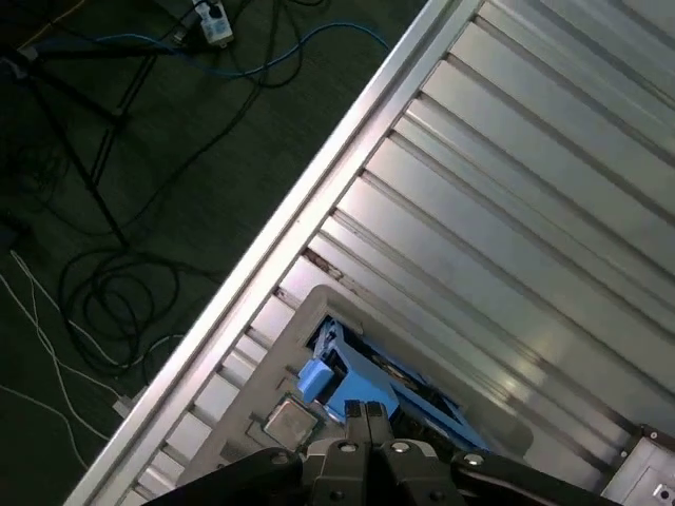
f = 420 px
- If I'm looking through this camera, how far away is the grey moulded tray @ (x=276, y=364)?
- ~13.2 in
- Say whether the disk @ (x=322, y=377) is located less than 10 in from the camera that shot this. Reply YES or NO.
- YES
- How far is the point at (x=653, y=299) from the point at (x=358, y=42)?
- ~42.6 in
- How big is the depth gap between the point at (x=114, y=230) and the point at (x=653, y=299)?
- ~31.3 in
- How far is it from the disk @ (x=322, y=377) over to the grey moulded tray @ (x=276, y=364)?
- ~6.5 in
- What depth would a depth sensor at the camera report for the small square processor chip @ (x=286, y=423)?
- ~12.7 in
